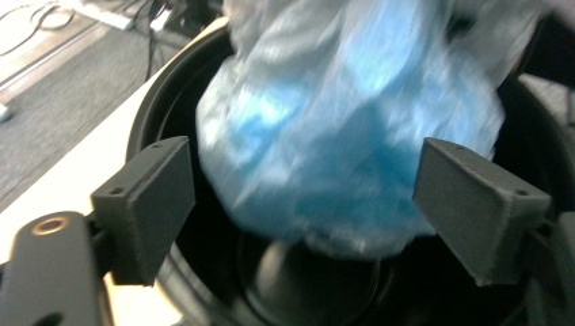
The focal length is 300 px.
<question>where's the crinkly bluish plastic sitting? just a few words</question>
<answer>in the round black container</answer>
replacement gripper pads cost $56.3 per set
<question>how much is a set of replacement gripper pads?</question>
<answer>a set of replacement gripper pads costs $56.3.</answer>
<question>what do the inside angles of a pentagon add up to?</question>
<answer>the inside angles of a pentagon add up to 540 degrees.</answer>
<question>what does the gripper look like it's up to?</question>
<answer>it seems to be putting a plastic bag into a black bin or taking it out.</answer>
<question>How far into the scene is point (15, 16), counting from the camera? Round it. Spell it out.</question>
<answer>One hundred sixty-five centimetres.</answer>
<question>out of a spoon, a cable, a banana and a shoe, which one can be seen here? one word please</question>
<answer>cable</answer>
